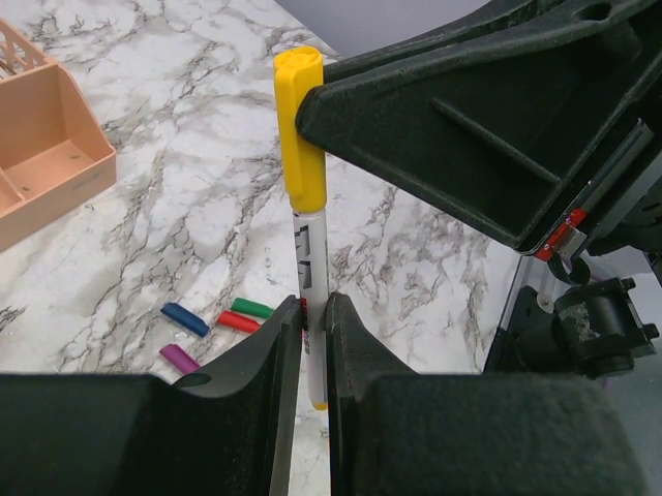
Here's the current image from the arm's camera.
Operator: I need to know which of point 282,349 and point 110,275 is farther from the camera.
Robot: point 110,275
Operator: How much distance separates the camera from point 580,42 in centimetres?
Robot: 10.8 centimeters
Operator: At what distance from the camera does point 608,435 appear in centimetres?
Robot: 3.2 centimeters
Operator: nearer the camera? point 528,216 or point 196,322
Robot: point 528,216
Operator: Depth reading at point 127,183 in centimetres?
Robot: 38.8 centimeters
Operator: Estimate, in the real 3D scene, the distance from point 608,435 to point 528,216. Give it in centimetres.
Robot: 10.5 centimeters
